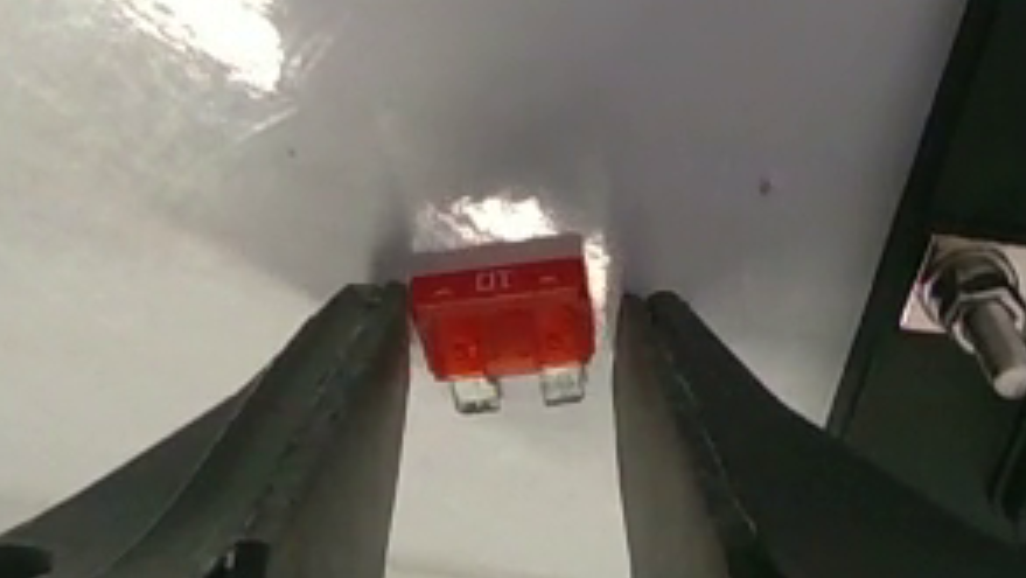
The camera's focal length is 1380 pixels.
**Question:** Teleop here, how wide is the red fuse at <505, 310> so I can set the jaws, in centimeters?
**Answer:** about 1.8 centimeters

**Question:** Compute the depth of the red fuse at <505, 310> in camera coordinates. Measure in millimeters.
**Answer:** about 144 millimeters

